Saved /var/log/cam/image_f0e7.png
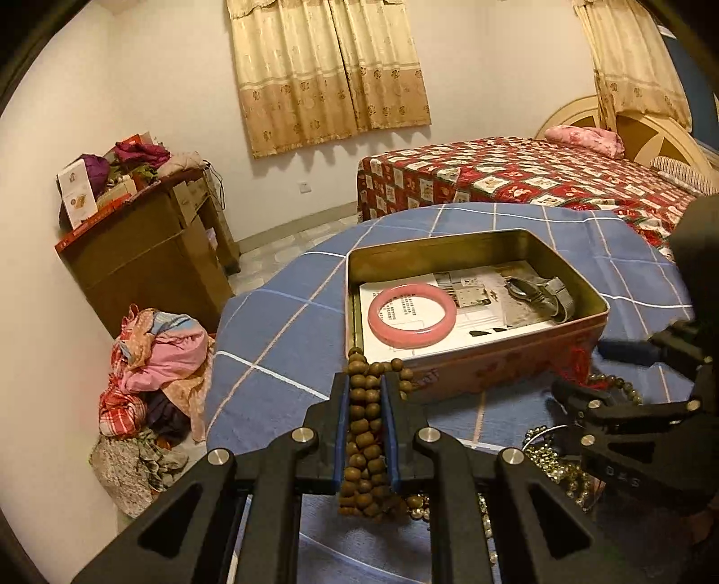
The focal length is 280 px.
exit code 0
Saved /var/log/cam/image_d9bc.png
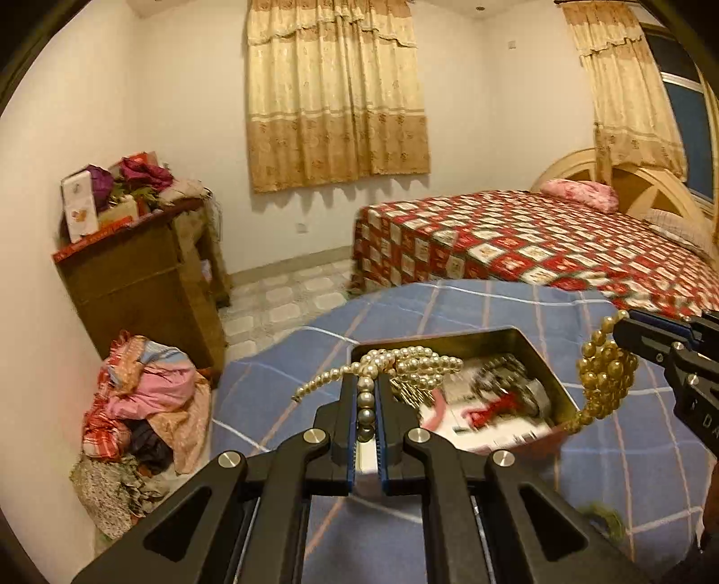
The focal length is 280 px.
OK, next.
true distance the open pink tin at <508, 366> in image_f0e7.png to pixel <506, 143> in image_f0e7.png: 66.9 inches
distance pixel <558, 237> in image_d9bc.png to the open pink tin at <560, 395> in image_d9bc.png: 30.0 inches
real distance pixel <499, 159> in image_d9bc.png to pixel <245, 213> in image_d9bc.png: 102.1 inches
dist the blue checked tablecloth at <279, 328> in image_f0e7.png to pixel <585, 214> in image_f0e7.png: 18.7 inches
